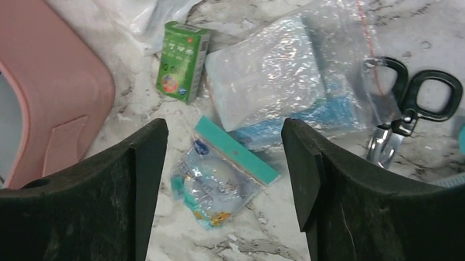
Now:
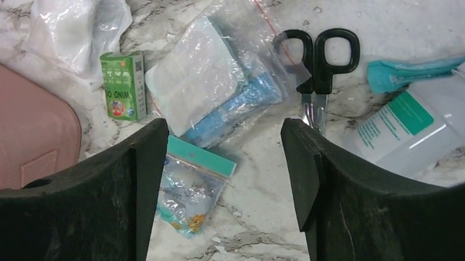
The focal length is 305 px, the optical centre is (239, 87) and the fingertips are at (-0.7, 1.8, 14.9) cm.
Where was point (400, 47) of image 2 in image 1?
out of view
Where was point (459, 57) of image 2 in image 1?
out of view
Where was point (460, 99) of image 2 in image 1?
out of view
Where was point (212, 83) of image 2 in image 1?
[285, 89]
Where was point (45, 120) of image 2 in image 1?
[83, 81]
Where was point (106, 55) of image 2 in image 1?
[171, 24]
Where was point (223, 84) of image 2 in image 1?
[297, 95]
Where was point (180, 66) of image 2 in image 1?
[252, 59]
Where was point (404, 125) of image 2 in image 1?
out of view
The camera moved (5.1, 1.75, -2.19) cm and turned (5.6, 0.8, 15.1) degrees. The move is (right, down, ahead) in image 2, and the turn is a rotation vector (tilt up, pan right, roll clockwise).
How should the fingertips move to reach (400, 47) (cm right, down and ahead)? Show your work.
Same point in image 1: out of view, so can't triangulate
Depth ≈ 20.7 cm
Right of the camera = (x − centre x) × depth ÷ focal length = (400 − 239) × 20.7 ÷ 305 = 10.9 cm
Down from the camera = (y − centre y) × depth ÷ focal length = (47 − 87) × 20.7 ÷ 305 = -2.7 cm
Offset = (right, down, depth) − fingertips = (10.9, -2.7, 20.7) − (-0.7, 1.8, 14.9) = (11.6, -4.5, 5.8) cm
Between the fingers? no
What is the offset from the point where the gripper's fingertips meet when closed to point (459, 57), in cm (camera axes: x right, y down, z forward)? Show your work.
Same point in image 1: out of view, so can't triangulate
Depth ≈ 19.6 cm
Right of the camera ≈ 14.4 cm
Down from the camera ≈ -1.9 cm
Offset = (right, down, depth) − fingertips = (14.4, -1.9, 19.6) − (-0.7, 1.8, 14.9) = (15.1, -3.7, 4.7) cm
Between the fingers? no
